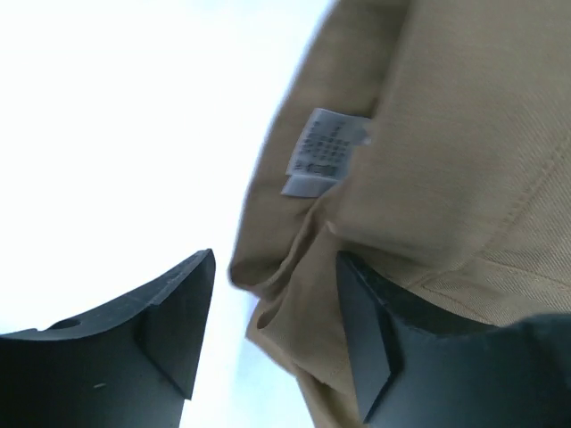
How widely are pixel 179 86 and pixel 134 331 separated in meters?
0.164

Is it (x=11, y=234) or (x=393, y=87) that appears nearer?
(x=393, y=87)

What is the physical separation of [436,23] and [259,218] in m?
0.097

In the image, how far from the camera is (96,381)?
2.93 inches

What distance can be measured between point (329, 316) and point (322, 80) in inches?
3.82

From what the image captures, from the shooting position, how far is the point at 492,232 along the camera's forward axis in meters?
0.111

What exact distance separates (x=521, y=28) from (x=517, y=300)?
0.276 feet

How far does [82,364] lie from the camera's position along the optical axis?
0.068m

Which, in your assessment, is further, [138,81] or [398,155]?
[138,81]

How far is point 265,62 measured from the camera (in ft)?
0.633

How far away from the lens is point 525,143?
0.332 ft

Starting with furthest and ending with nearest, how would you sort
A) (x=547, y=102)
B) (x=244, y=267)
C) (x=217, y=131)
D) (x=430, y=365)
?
(x=217, y=131) > (x=244, y=267) > (x=547, y=102) > (x=430, y=365)

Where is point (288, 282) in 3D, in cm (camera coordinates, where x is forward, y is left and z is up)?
(16.1, 0.0, -2.9)

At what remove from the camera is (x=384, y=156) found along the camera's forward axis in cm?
11.5

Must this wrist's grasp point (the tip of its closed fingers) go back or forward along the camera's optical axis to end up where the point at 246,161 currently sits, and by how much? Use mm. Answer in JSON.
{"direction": "forward", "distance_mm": 55}

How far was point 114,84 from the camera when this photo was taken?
0.718 ft

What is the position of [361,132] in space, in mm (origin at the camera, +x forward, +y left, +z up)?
(140, -30, 35)

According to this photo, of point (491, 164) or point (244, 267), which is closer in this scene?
point (491, 164)

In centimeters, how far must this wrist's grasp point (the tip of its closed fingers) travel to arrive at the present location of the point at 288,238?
1.5

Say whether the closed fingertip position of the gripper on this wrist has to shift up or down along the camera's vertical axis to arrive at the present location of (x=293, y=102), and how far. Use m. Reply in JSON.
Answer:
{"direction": "up", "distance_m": 0.060}

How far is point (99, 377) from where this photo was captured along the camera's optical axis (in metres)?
0.075

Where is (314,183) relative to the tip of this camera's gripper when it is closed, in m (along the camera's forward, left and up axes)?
(0.000, -0.017, 0.032)

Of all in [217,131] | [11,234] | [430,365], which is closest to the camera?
[430,365]

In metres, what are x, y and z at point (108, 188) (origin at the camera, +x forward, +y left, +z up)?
(0.232, 0.120, 0.020)

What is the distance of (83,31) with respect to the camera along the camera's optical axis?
0.219 m

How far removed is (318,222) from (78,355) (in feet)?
0.351
